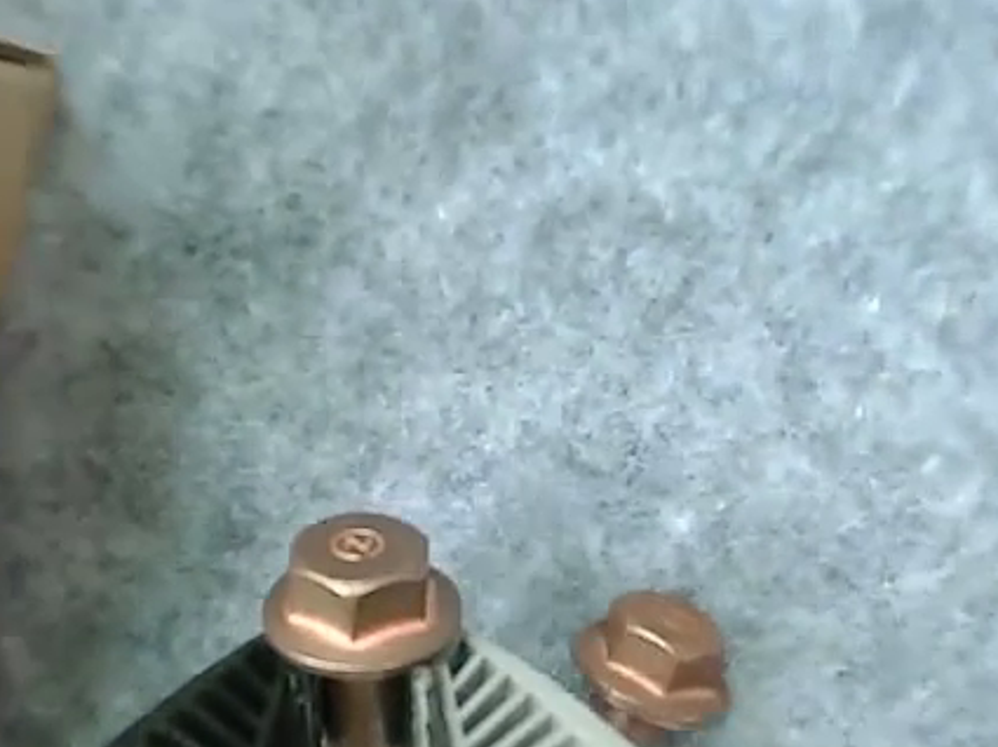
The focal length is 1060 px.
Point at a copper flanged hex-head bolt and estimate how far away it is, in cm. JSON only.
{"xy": [649, 661], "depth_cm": 13.4}
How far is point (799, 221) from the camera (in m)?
0.126
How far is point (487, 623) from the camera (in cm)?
14.7
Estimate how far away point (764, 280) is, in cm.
12.9
